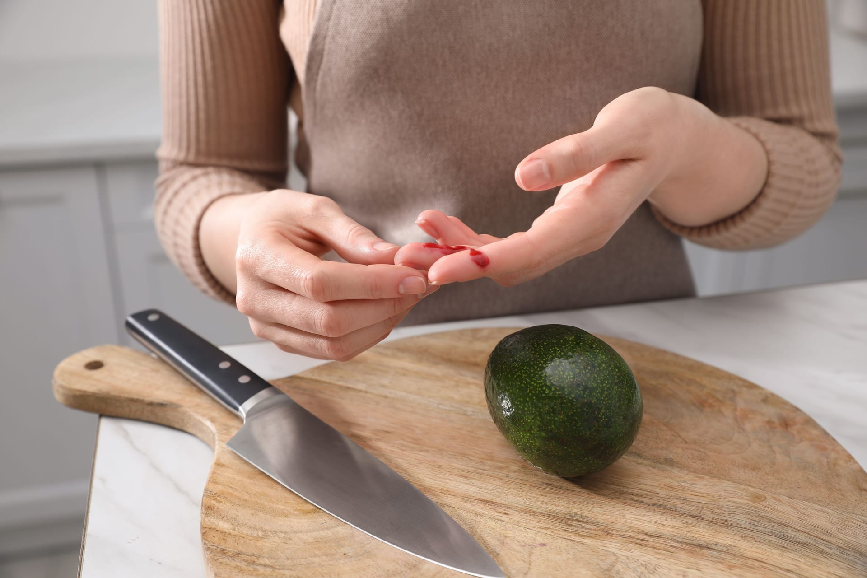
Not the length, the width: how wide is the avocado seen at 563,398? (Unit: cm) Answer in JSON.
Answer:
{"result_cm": 7.2}
